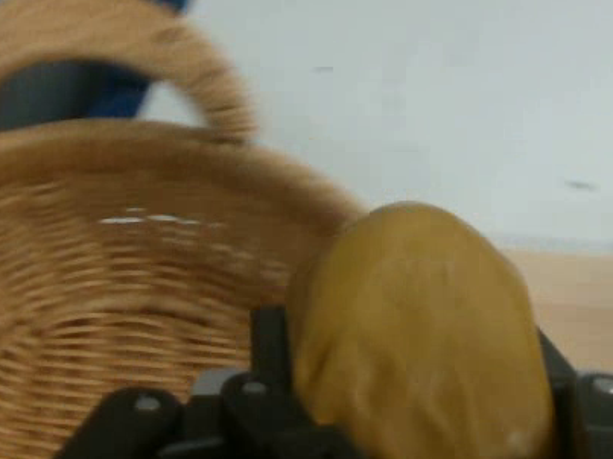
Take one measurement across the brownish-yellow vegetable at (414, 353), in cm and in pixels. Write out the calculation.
True span: about 3.8 cm
Edge pixels: (293, 366), (537, 341)
Apparent span = sqrt((537 - 293)^2 + (366 - 341)^2) = 245 px
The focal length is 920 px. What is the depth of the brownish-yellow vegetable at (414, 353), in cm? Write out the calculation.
Distance from the camera = focal length * true span / apparent span = 920 * 3.8 / 245 = 14.3 cm
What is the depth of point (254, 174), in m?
0.30
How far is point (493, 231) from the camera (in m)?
0.36
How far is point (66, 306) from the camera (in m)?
0.35
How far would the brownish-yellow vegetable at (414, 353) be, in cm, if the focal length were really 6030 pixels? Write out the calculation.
Distance from the camera = focal length * true span / apparent span = 6030 * 3.8 / 245 = 93.5 cm
